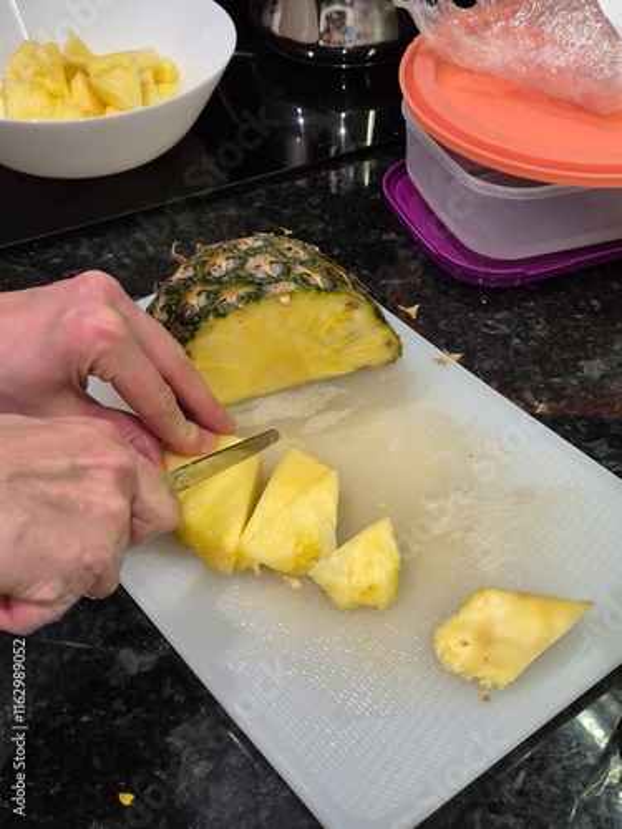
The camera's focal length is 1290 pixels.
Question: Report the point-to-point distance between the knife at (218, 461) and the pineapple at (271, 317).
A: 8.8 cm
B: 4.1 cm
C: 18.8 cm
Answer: A

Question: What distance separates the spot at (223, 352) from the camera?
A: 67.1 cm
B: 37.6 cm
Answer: A

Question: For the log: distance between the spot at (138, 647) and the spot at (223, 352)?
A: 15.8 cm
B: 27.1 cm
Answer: A

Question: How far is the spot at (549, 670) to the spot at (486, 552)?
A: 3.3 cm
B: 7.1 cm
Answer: B

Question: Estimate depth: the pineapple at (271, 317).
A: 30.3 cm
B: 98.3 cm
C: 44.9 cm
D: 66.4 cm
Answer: D

